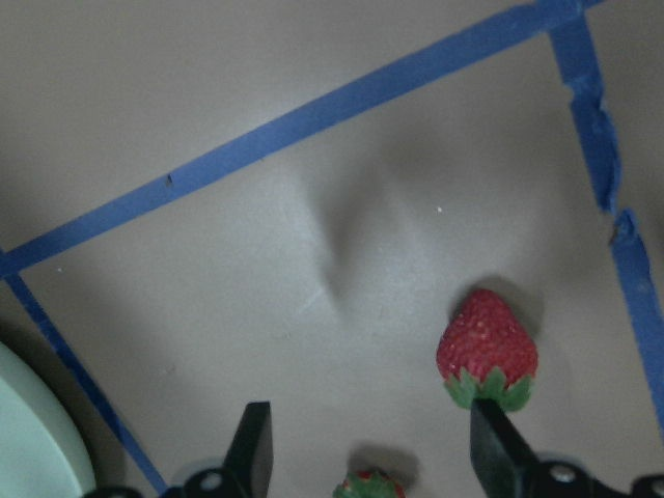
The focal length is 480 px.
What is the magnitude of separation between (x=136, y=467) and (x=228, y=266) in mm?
138

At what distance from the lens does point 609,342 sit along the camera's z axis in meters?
0.166

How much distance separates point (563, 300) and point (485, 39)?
89mm

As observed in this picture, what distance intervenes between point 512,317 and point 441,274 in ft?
0.089

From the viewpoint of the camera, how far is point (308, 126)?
0.159 meters

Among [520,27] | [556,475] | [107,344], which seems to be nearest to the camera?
[556,475]

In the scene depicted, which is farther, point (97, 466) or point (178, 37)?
point (97, 466)

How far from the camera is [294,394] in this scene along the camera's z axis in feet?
0.678

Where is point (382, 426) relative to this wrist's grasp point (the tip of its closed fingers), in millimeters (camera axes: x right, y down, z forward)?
(8, 17, 43)

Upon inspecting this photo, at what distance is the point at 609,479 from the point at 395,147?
15.6cm

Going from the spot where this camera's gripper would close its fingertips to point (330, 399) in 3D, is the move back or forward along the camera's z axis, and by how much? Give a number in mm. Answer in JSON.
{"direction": "forward", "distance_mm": 43}

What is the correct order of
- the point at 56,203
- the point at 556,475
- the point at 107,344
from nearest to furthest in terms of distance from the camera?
the point at 556,475, the point at 56,203, the point at 107,344

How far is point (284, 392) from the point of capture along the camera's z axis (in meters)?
0.207

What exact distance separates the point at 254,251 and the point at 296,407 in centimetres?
7.4

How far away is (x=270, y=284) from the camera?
0.187 meters

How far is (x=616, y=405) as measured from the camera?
0.575ft

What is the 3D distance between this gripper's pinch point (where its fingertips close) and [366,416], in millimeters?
44

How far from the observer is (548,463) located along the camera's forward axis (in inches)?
4.44

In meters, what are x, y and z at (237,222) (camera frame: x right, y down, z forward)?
(-0.036, -0.010, 0.179)

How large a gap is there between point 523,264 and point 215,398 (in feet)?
0.473

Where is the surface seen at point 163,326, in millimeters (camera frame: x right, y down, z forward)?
(-73, 33, 207)

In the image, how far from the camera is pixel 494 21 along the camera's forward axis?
0.135 m

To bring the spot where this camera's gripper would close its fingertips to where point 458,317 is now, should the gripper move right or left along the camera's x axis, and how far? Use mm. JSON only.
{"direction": "right", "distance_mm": 30}

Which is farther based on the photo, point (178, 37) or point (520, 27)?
point (178, 37)

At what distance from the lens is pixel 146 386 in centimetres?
22.4

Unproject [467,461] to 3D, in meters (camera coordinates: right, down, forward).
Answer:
(0.056, 0.088, 0.201)

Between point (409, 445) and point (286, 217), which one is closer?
point (286, 217)
